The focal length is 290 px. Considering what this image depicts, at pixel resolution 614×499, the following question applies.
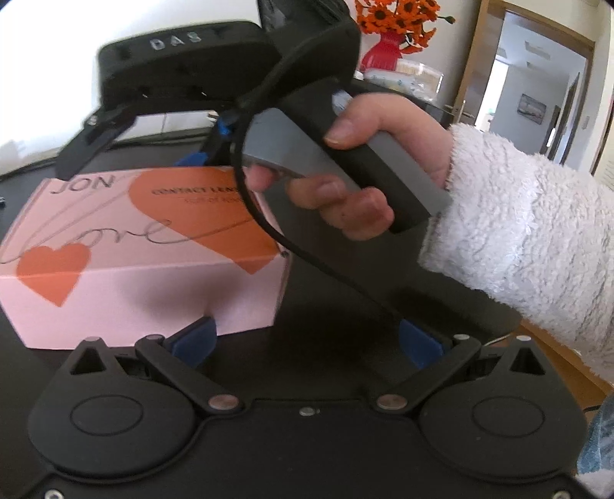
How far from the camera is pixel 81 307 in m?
0.111

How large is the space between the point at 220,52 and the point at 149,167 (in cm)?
29.9

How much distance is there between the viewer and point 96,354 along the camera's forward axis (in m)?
0.069

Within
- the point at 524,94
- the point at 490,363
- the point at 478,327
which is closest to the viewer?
the point at 490,363

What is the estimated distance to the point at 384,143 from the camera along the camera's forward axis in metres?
0.138

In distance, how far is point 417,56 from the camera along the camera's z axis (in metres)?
0.861

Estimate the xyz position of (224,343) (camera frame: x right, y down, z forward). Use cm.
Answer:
(-5.1, 5.8, 16.4)

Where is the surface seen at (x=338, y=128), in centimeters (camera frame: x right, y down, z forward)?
(1.5, -5.8, 12.8)

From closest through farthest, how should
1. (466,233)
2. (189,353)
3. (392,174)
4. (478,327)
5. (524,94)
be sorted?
(189,353)
(392,174)
(466,233)
(478,327)
(524,94)

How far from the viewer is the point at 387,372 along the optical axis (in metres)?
0.172

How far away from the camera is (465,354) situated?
0.076m

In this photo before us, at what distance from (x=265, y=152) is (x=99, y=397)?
0.138 metres

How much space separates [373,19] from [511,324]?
2.275 feet

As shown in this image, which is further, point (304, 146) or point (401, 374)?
point (401, 374)

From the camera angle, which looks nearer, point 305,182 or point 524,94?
point 305,182

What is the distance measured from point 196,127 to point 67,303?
488mm

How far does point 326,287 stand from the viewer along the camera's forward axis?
0.226m

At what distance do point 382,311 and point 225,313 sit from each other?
0.403ft

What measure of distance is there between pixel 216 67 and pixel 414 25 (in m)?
0.694

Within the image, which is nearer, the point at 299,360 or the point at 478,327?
the point at 299,360

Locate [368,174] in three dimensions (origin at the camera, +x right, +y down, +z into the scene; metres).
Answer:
(0.031, -0.038, 0.140)

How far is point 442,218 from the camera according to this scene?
16.5 cm

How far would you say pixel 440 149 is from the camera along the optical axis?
0.153m
